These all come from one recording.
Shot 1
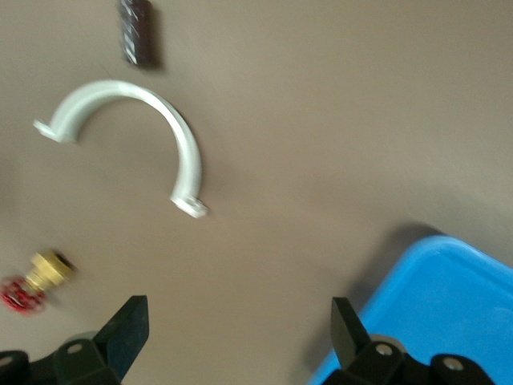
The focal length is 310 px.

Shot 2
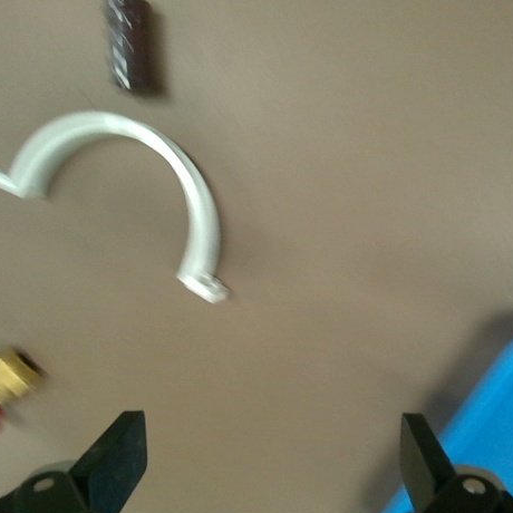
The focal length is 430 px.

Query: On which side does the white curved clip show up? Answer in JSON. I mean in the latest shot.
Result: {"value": "left"}
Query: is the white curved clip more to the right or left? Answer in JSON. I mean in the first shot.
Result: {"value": "left"}
